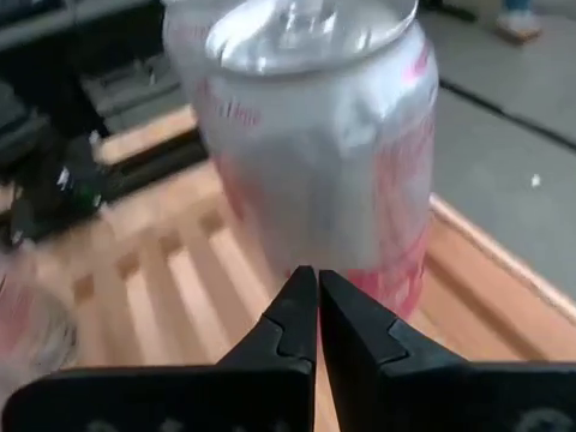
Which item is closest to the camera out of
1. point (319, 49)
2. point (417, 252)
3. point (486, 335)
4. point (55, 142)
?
point (319, 49)

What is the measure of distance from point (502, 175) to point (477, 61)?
1026 mm

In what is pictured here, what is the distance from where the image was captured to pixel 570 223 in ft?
4.518

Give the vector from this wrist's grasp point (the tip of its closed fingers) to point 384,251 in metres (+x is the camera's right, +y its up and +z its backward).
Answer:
(0.019, 0.008, -0.008)

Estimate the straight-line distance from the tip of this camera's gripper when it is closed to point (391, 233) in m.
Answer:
0.024

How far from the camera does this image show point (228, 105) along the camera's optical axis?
0.298 feet

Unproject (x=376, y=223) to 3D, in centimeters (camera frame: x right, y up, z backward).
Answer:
(2.5, -0.2, -10.8)

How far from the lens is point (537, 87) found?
78.43 inches

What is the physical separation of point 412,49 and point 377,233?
0.159 feet

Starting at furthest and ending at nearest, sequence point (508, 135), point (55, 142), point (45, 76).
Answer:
1. point (508, 135)
2. point (45, 76)
3. point (55, 142)

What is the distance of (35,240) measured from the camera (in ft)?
1.674

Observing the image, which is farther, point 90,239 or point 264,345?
point 90,239

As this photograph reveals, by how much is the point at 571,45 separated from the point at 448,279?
2.764 meters

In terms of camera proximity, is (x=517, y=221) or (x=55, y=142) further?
(x=517, y=221)

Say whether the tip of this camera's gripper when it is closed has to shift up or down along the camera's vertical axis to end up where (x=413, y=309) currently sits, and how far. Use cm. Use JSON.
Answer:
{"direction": "down", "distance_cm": 2.1}

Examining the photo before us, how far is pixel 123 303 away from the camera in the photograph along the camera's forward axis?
20.6 centimetres

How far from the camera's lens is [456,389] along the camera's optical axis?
3.7 centimetres

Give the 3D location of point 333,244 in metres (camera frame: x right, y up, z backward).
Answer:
(0.013, -0.008, -0.109)

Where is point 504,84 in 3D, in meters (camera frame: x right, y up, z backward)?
(1.157, 0.702, -2.052)

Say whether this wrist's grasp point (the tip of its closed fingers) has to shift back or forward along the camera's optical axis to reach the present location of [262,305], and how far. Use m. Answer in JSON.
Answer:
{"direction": "forward", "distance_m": 0.078}

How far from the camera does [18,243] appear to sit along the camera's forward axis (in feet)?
1.632

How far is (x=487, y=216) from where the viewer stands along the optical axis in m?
1.474

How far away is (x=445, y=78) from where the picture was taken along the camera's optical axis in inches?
86.69

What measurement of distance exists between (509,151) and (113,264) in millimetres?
1845

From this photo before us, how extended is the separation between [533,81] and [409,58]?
2420mm

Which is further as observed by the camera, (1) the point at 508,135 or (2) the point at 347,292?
(1) the point at 508,135

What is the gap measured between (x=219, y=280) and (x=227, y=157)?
0.374 ft
